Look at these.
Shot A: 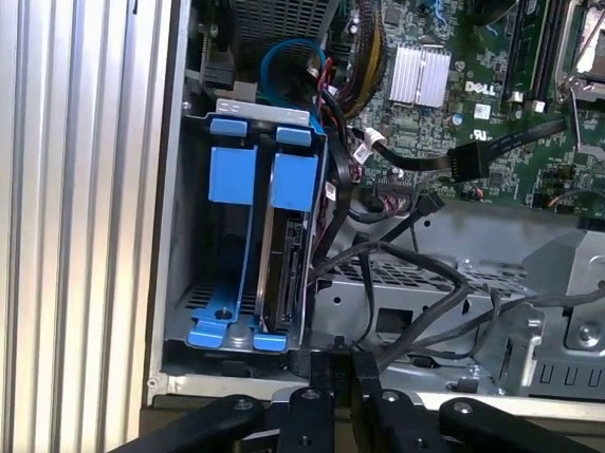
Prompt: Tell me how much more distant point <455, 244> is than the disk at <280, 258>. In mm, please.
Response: 157

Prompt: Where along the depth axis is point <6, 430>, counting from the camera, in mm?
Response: 363

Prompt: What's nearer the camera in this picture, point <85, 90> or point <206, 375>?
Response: point <206, 375>

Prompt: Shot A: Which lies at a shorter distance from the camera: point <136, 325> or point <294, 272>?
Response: point <294, 272>

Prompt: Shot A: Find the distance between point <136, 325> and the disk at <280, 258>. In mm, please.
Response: 211

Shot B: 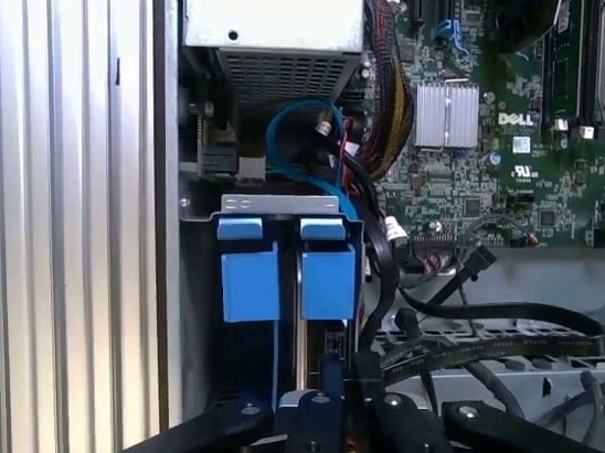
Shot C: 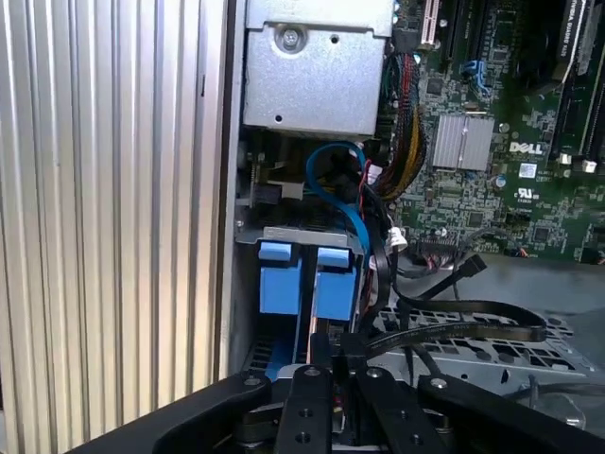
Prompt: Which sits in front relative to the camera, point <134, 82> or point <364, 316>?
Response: point <364, 316>

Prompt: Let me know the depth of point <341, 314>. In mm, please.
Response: 203

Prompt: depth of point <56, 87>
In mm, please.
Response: 345

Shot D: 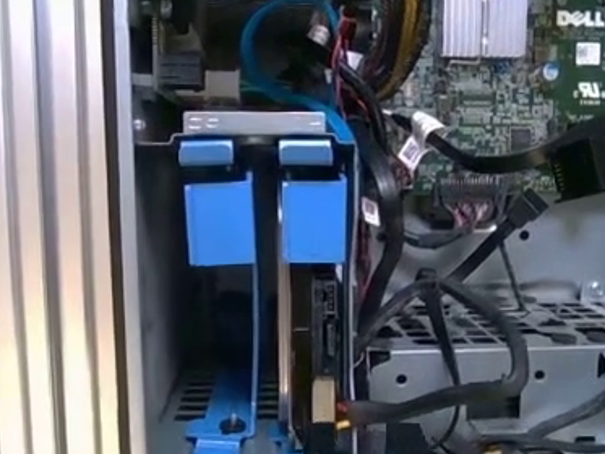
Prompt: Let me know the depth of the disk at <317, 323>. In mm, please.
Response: 213

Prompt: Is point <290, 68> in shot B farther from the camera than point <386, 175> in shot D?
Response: No.

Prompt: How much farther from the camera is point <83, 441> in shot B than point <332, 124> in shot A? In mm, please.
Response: 53

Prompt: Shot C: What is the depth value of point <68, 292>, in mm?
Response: 383

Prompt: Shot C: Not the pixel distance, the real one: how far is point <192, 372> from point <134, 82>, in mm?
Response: 293

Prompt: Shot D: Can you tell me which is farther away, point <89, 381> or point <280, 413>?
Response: point <89, 381>

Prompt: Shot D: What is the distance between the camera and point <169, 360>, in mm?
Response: 273

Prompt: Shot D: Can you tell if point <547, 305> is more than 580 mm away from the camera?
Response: No.

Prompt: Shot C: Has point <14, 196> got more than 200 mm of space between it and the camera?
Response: Yes.

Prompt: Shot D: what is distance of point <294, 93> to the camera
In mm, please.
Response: 261

